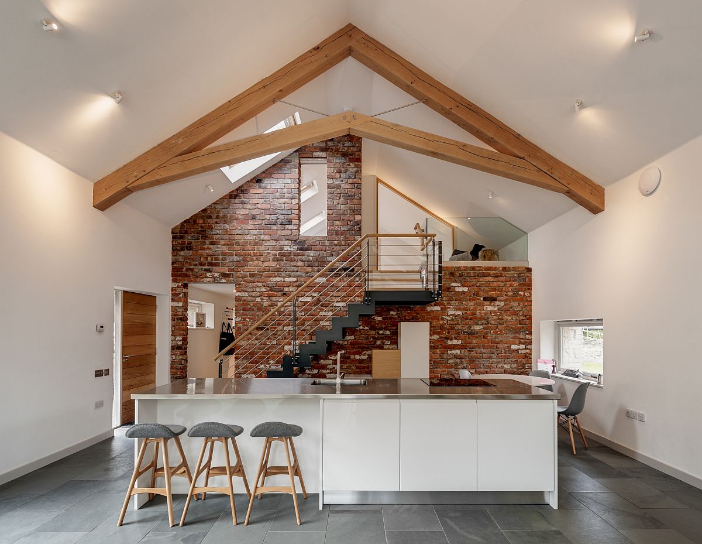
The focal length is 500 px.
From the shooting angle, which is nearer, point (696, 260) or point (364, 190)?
point (696, 260)

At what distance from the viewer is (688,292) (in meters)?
4.45

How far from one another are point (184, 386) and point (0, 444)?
5.46ft

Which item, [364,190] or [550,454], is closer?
[550,454]

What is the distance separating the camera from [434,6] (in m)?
4.60

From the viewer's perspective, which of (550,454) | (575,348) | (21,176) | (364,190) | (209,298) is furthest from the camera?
(209,298)

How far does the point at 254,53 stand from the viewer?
5.21 meters

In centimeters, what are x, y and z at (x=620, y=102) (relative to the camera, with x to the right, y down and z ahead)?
(242, -152, 445)

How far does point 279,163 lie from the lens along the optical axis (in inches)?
341

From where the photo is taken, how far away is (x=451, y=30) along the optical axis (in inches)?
189

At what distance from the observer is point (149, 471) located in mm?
4062

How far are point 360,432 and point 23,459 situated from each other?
10.6 ft

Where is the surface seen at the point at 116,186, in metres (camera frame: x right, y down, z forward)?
(-2.72, -0.99, 5.76)

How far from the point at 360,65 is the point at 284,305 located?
404 cm

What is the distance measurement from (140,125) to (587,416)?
20.6 ft

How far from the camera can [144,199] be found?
268 inches

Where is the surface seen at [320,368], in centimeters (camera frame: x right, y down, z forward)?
(-52, 163, 838)

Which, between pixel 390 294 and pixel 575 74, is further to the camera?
pixel 390 294

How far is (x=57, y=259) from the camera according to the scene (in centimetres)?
516

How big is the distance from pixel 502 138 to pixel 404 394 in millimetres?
3467

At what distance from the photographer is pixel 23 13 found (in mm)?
3416

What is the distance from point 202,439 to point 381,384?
1.58 m

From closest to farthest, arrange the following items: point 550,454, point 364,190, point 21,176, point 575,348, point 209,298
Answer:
point 550,454
point 21,176
point 575,348
point 364,190
point 209,298
